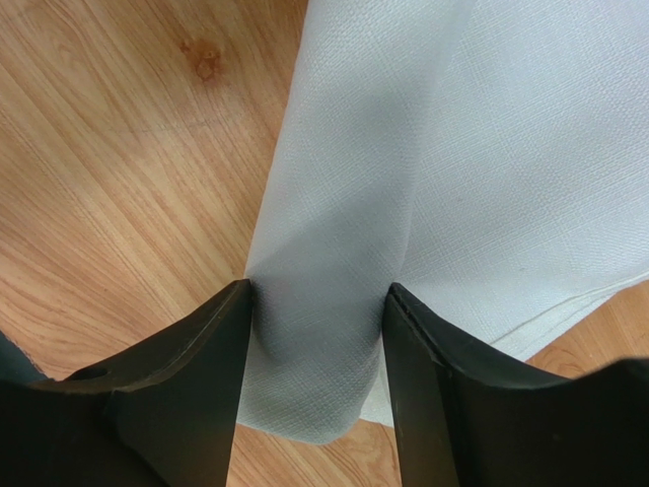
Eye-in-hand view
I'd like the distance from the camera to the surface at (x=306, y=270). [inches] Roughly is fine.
5 inches
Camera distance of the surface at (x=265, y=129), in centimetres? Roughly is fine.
15 centimetres
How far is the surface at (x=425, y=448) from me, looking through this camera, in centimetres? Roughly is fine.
8 centimetres
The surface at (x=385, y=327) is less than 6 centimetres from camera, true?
no
